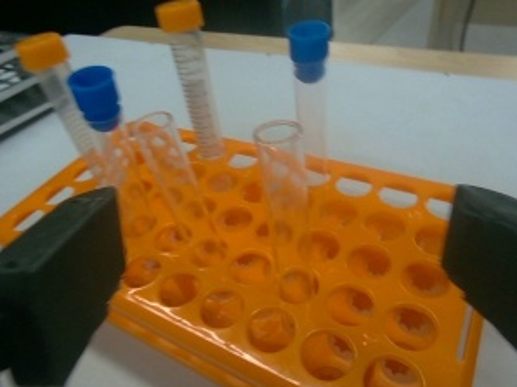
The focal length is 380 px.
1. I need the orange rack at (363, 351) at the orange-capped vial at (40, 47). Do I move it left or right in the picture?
left
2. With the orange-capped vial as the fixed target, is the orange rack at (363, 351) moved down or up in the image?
up
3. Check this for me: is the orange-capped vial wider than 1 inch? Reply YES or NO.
NO.
